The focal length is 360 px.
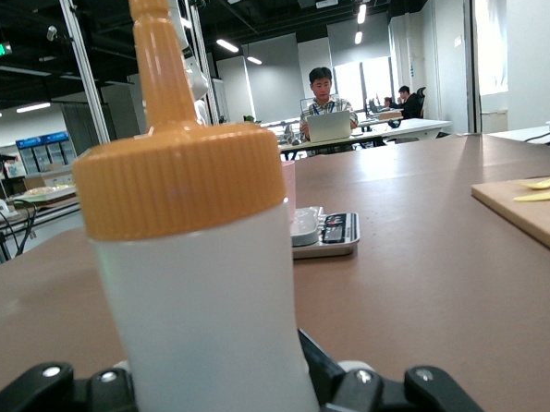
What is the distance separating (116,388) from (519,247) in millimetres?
433

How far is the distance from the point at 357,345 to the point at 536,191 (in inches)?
17.06

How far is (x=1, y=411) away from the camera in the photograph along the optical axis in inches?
3.30

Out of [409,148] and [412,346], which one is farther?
[409,148]

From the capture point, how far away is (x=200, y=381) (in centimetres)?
8.0

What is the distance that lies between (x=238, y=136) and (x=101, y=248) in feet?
0.13

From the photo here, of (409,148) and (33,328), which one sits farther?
(409,148)

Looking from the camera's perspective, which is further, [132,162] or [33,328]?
[33,328]

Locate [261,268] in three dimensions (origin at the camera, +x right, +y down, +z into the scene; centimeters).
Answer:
(-0.3, 1.4, 8.0)

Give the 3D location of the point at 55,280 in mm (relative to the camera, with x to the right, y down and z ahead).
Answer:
(-338, 115, 548)

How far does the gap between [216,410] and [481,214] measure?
542 millimetres

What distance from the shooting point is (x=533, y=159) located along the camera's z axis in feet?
2.77

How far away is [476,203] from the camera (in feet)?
1.90

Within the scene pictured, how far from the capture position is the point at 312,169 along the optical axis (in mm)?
1301

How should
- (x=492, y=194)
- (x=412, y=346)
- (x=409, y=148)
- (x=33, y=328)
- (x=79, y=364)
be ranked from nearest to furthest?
(x=412, y=346)
(x=79, y=364)
(x=33, y=328)
(x=492, y=194)
(x=409, y=148)

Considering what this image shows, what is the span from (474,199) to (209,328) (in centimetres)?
63.0

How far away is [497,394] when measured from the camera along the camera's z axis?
20.6cm

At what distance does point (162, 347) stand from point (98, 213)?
0.03 meters

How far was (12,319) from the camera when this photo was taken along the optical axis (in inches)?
17.03

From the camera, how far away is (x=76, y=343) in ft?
1.15

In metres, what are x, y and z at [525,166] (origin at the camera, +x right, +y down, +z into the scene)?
(0.556, -0.087, 0.784)

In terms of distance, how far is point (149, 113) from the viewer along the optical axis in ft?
0.28

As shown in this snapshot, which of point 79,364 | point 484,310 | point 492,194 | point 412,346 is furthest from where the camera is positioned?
point 492,194
